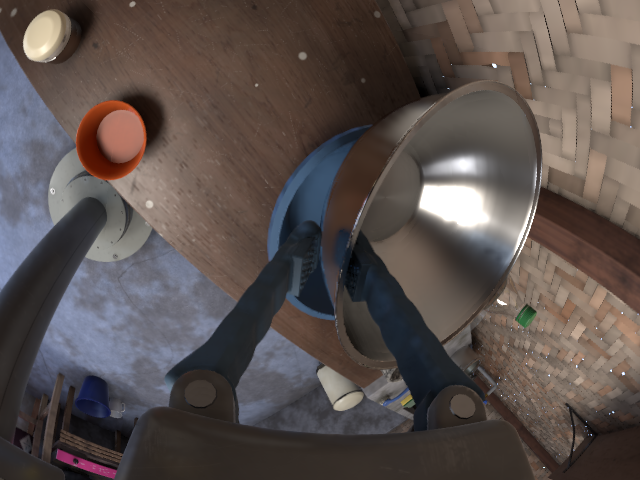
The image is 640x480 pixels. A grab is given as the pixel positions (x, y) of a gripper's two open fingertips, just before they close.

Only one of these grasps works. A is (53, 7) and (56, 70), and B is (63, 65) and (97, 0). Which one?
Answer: A

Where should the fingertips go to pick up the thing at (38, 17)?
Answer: [[38, 71], [71, 6]]

